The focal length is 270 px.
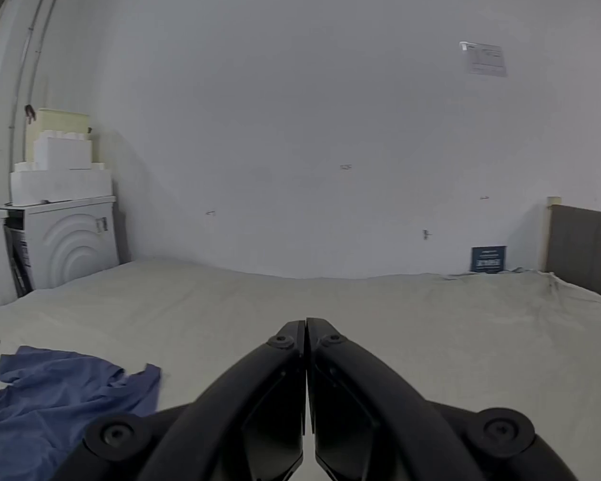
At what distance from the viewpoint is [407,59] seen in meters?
0.903

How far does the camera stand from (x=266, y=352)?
0.280 feet

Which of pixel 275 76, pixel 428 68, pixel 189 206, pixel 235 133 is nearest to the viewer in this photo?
pixel 428 68

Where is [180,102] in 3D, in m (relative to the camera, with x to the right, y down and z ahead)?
(-0.617, -0.677, 1.160)

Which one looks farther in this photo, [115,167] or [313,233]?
[115,167]

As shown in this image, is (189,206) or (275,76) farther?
(189,206)

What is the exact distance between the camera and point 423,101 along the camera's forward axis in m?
0.935

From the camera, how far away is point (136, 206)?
4.457 feet

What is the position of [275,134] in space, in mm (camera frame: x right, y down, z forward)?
(-111, -452, 1096)

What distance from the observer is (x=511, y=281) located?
0.830 m

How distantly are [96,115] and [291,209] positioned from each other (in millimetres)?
1469

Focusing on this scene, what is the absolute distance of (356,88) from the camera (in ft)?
3.217

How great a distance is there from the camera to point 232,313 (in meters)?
0.805

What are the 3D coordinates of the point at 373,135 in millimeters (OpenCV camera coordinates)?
(296, -420, 1013)

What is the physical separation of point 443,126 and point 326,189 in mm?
566

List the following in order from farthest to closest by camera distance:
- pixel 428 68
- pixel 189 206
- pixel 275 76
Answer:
pixel 189 206 > pixel 275 76 > pixel 428 68

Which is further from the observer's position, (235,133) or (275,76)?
(235,133)

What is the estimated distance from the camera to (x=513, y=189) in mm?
923

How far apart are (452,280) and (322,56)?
42.36 inches

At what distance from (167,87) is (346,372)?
1.538 m

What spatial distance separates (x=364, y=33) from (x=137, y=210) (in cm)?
147.8

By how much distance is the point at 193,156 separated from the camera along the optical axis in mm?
1205

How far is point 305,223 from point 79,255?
1115 mm
